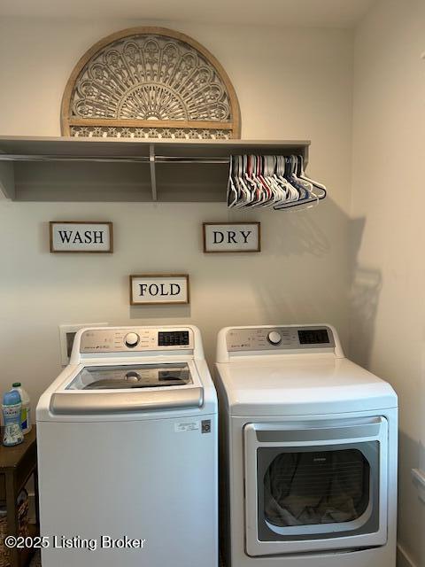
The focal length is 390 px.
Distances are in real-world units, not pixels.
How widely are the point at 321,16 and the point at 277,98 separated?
42 centimetres

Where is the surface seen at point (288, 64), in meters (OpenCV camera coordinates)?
(0.39, -1.13, 2.03)

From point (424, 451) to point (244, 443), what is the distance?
73cm

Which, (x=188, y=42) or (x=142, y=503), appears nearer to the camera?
(x=142, y=503)

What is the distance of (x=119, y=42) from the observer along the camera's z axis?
1934 millimetres

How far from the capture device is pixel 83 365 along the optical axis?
172 centimetres

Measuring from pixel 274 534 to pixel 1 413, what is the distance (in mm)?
1439

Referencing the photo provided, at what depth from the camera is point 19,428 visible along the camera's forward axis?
1751 millimetres

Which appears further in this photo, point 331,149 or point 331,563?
point 331,149

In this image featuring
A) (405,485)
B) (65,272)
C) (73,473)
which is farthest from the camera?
(65,272)

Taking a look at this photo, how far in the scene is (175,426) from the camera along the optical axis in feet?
4.36

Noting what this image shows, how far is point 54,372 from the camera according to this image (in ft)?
6.66

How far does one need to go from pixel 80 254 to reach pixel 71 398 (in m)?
0.89

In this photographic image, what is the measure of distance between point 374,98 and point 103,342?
170 centimetres

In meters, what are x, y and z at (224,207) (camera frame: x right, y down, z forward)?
(0.06, -0.39, 2.05)

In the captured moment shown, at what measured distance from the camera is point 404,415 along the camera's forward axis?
166 cm

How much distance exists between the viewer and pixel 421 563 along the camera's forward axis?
155cm

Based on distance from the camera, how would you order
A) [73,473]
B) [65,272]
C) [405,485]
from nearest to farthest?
[73,473] → [405,485] → [65,272]

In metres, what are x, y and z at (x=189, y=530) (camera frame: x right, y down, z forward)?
(-0.08, 0.87, 1.38)

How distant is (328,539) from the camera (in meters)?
1.44

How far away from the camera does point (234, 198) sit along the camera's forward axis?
181 cm

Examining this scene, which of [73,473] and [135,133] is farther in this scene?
[135,133]

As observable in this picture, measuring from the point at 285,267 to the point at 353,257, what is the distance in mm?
363
